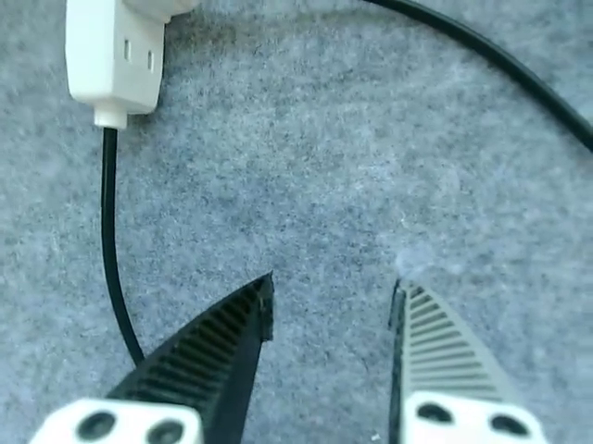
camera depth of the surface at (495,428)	0.07m
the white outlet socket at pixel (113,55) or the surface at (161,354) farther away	The white outlet socket at pixel (113,55)
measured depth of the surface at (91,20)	0.14m
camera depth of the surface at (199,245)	0.16m
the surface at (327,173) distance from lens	0.15m
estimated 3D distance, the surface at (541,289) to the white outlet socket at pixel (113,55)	0.15m
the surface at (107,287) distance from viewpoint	0.18m
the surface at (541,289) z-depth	0.13m
